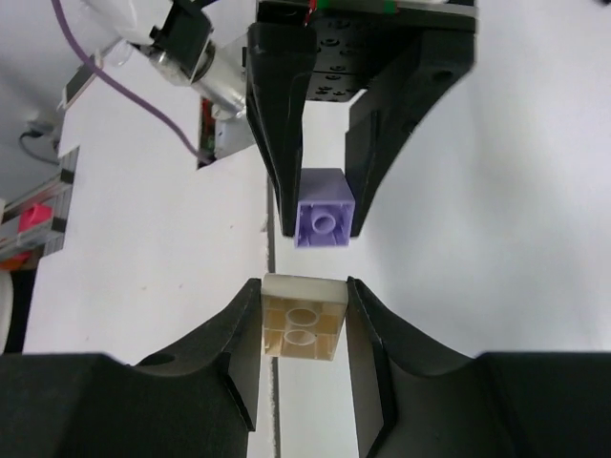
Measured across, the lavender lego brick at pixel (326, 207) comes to three centimetres.
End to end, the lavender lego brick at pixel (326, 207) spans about five centimetres.
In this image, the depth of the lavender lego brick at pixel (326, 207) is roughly twenty-one centimetres.
